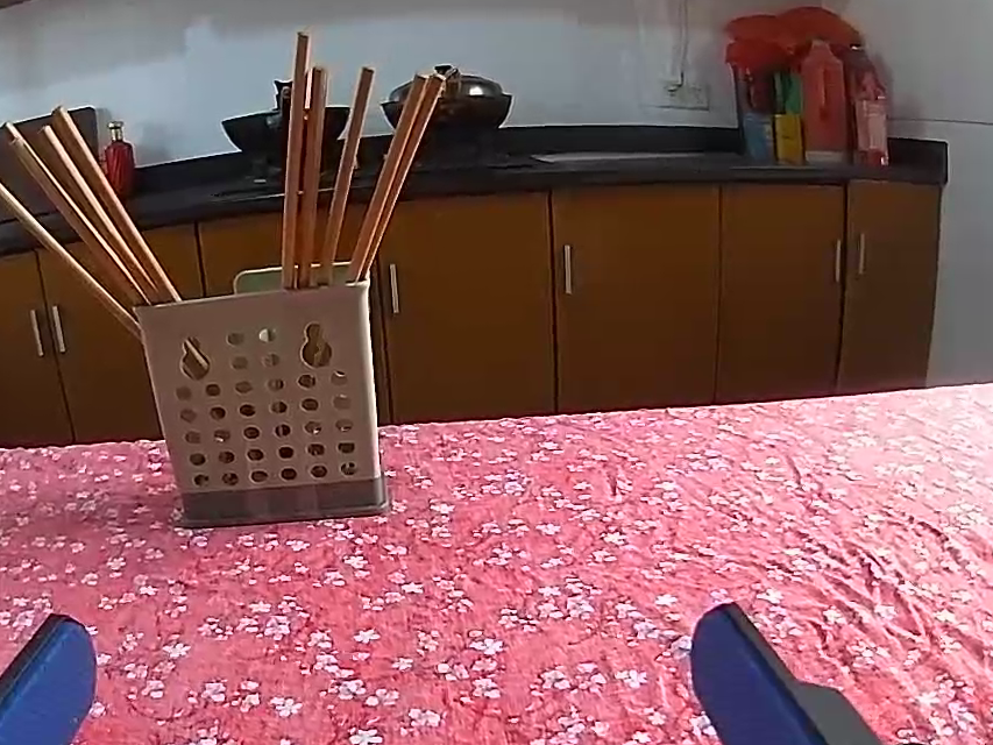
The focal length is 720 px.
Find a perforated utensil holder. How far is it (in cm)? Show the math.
Position in the image: (263, 387)
Edge pixels: (160, 418), (375, 398)
Apparent size = √((375 − 160)² + (418 − 398)²) = 216 px
Real size ≈ 12.7 cm
Depth = focal length × real size / apparent size = 720 × 12.7 / 216 = 42.3 cm
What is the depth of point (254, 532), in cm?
42.5
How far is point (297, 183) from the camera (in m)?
0.341
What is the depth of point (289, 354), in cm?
39.5
